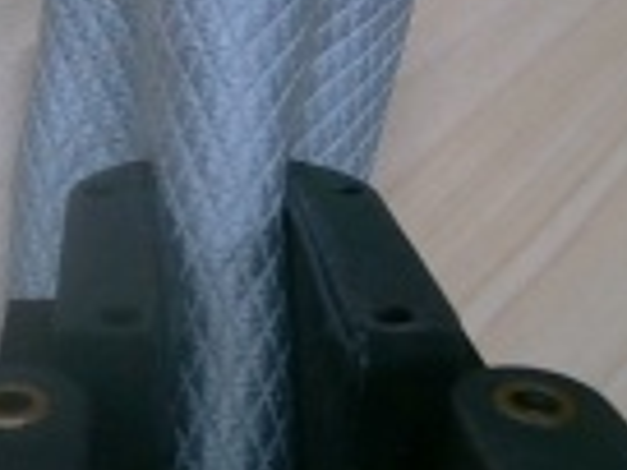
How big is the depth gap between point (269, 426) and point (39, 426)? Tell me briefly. Depth-wise, point (269, 426) exceeds point (39, 426) by 23 millimetres.
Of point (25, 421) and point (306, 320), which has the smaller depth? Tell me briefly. Between point (25, 421) and point (306, 320), the one closer to the camera is point (25, 421).
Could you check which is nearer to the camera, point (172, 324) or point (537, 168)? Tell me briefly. Between point (537, 168) and point (172, 324), the nearer to the camera turns out to be point (172, 324).
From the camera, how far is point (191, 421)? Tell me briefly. In camera coordinates, point (191, 421) has a depth of 88 millimetres.
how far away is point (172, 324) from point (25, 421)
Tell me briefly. From point (25, 421) to point (172, 324) it is 26 millimetres.
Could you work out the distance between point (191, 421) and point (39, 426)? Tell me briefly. The distance separating point (191, 421) and point (39, 426) is roughly 24 millimetres.
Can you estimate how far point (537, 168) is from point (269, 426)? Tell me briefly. Point (537, 168) lies at a distance from point (269, 426) of about 110 millimetres.
